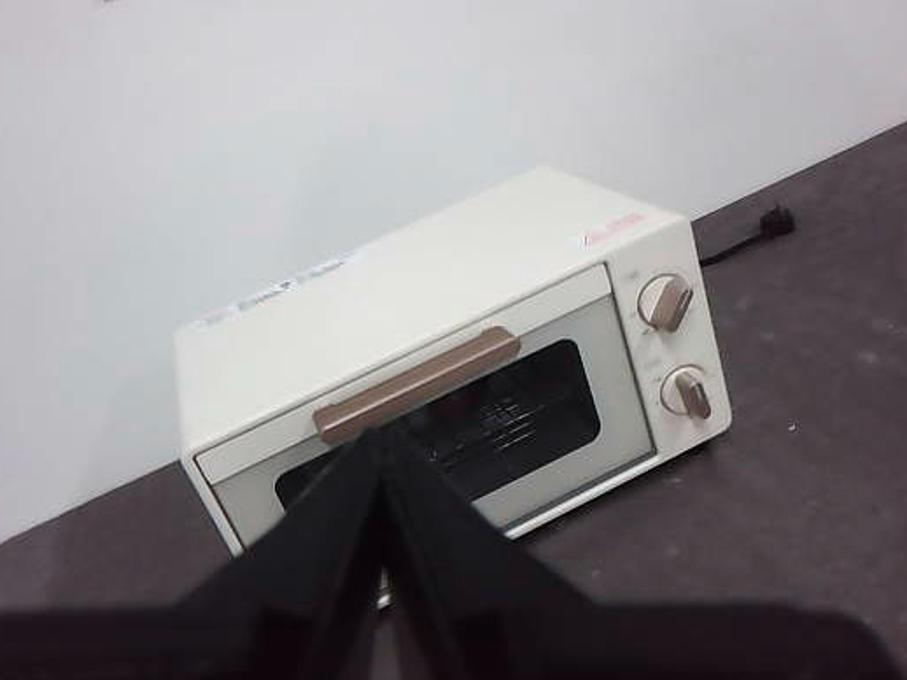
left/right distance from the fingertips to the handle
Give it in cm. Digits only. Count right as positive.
+1.0

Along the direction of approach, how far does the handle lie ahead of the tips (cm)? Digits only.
31.9

